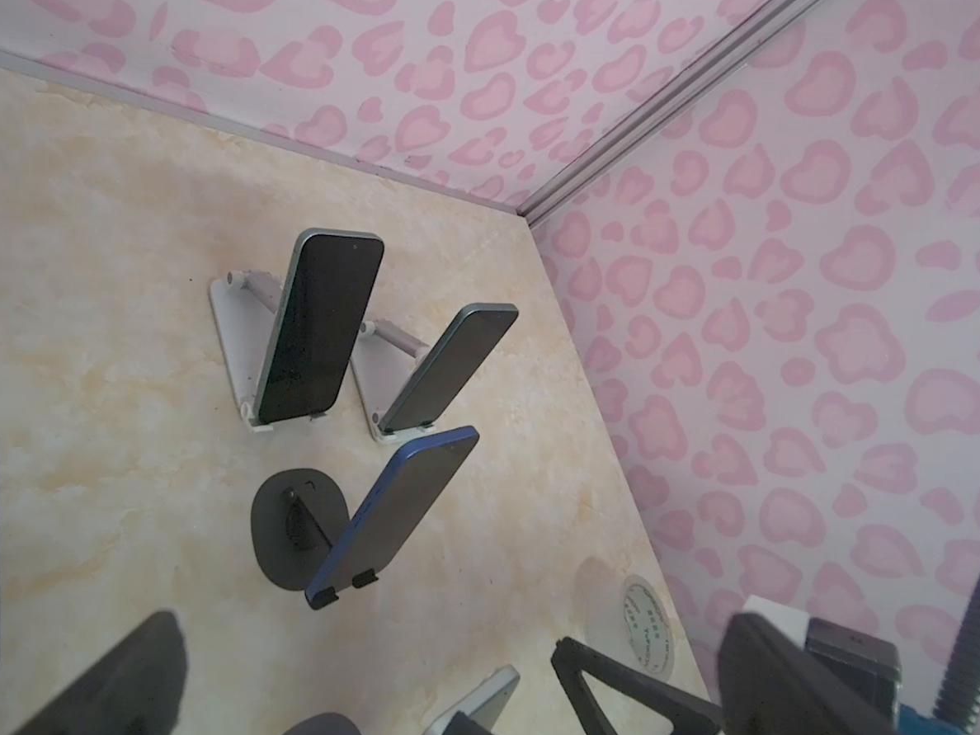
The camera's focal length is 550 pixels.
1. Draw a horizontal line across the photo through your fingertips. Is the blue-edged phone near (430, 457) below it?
No.
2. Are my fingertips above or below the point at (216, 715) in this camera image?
The fingertips appear above the point at (216, 715) in the camera image.
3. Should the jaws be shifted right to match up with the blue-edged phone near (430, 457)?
No.
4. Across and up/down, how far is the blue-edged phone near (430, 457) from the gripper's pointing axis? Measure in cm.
The in-plane displacement from the gripper axis to the blue-edged phone near (430, 457) amounts to 1.3 cm to the left and 12.2 cm down.
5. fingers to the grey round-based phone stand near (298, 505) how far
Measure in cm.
About 34.9 cm straight-line.
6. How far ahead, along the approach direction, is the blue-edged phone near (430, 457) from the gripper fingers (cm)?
It's 19.4 cm.
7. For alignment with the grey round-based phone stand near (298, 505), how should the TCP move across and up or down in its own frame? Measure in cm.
Move the gripper 11.6 cm to the left and 21.1 cm down.
